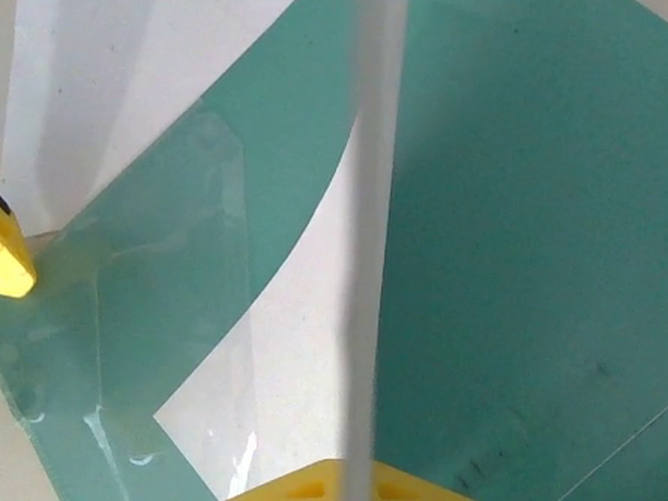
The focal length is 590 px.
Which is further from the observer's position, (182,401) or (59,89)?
(59,89)

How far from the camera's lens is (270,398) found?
23.4 centimetres

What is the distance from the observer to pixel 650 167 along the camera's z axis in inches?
8.19

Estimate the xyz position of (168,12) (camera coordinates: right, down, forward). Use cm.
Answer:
(-8.6, -12.4, 31.4)

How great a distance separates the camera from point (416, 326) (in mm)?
221

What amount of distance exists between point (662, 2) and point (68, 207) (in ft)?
0.920

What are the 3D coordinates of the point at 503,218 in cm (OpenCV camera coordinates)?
(6.4, -1.2, 22.2)

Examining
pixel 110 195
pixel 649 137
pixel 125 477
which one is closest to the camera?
pixel 649 137

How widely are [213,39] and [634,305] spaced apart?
0.226 meters

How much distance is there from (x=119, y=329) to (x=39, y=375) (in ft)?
0.158

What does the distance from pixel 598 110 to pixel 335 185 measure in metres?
0.106

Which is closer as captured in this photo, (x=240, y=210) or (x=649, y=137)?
(x=649, y=137)

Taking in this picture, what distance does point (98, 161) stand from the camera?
303 mm

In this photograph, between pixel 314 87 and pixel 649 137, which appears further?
pixel 314 87

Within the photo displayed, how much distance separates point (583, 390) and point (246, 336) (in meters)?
0.131

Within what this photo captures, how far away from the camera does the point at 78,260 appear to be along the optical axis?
28.9 cm

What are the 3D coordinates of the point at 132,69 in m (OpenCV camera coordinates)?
(-0.104, -0.094, 0.312)

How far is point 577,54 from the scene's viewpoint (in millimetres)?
230

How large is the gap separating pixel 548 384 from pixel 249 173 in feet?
0.504

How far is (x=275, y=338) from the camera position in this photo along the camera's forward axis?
0.241m

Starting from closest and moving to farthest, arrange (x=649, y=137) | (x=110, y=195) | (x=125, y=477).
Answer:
(x=649, y=137), (x=125, y=477), (x=110, y=195)

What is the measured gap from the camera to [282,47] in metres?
0.281

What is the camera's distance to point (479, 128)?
0.235 metres
